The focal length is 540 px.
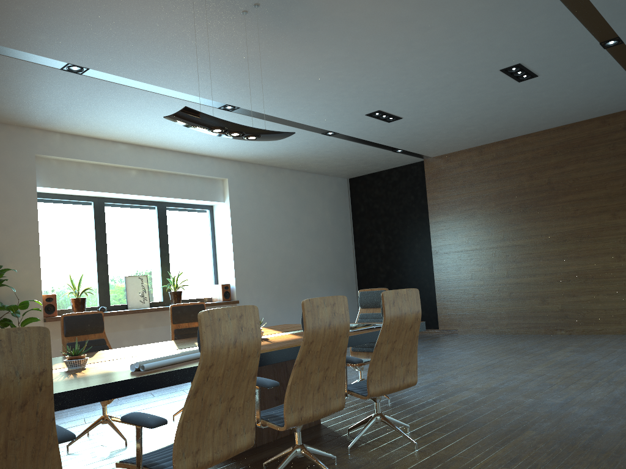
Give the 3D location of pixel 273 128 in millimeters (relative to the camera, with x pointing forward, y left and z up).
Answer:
(8475, 617, 2052)

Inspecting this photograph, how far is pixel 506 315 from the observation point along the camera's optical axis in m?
10.4

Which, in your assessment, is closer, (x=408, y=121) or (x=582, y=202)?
(x=408, y=121)

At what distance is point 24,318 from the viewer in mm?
7280

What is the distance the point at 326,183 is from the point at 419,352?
504 centimetres

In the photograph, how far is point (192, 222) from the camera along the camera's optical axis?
10104 mm

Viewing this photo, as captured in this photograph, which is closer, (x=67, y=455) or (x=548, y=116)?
(x=67, y=455)

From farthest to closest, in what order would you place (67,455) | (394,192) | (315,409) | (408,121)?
(394,192) → (408,121) → (67,455) → (315,409)

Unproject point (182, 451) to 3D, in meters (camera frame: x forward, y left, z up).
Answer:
(2.37, 0.57, -0.84)

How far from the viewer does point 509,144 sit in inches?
405

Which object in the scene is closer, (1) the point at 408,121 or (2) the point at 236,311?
(2) the point at 236,311

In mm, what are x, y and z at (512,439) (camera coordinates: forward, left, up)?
(3824, -1409, -1276)

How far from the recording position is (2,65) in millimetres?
5584

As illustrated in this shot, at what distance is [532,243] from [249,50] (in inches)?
263

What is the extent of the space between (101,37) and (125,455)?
12.5ft

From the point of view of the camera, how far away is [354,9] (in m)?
5.00

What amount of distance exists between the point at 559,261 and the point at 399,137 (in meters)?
3.62

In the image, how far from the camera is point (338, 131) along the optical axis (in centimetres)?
892

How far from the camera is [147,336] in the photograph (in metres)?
8.77

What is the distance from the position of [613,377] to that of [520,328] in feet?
14.9

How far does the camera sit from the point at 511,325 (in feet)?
33.8

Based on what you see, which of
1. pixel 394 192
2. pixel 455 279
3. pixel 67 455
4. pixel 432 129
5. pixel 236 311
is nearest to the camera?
pixel 236 311

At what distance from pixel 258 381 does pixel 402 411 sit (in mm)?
2248
